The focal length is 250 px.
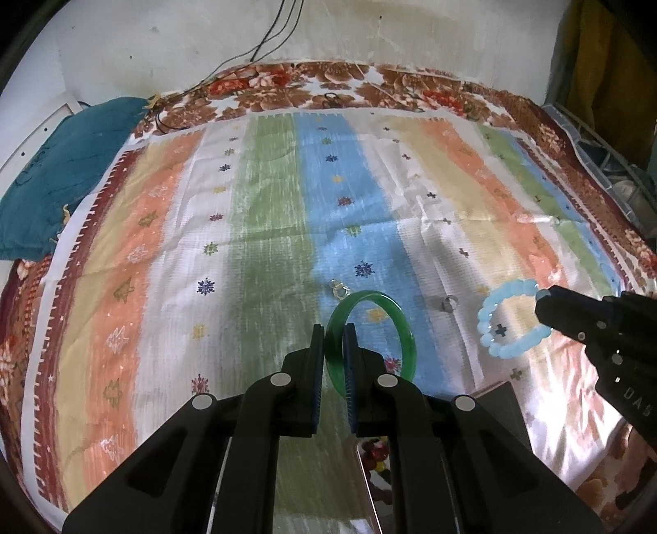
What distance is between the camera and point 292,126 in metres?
0.482

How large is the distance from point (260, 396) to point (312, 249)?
0.814ft

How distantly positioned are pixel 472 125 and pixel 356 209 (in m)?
0.558

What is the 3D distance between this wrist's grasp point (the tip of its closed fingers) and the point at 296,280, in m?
0.161

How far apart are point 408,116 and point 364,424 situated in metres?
0.703

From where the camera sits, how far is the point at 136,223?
32.1 centimetres

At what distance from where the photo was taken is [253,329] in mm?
246

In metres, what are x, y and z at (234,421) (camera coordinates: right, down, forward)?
(-0.030, 0.047, 0.064)

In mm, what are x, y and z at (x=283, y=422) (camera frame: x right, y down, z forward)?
(-15, 46, 65)

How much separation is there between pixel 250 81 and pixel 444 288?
2.670ft

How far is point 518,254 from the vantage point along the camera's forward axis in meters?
0.316

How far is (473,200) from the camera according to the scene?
37.4 cm

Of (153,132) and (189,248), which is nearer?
(189,248)

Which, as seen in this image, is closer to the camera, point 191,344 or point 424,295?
point 191,344

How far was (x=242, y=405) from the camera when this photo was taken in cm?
6.5

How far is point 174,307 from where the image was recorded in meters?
0.248

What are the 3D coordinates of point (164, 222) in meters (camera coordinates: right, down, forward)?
(-0.259, -0.074, 0.321)

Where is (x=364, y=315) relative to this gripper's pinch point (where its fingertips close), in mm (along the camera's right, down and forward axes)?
(33, 12, 133)

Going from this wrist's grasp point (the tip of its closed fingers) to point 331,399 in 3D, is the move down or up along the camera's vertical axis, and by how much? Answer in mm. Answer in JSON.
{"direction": "down", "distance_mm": 83}

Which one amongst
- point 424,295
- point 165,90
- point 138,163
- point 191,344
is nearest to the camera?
point 191,344

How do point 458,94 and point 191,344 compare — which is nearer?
point 191,344

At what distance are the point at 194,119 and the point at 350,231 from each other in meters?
0.584

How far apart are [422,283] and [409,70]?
0.840m

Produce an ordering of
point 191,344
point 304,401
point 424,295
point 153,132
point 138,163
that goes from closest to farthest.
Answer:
point 304,401, point 191,344, point 424,295, point 138,163, point 153,132

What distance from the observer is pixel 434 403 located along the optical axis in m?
0.069

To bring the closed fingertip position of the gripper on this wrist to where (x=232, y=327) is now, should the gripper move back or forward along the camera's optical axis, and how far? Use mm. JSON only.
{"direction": "forward", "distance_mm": 113}

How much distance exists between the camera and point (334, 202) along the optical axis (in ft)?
1.160
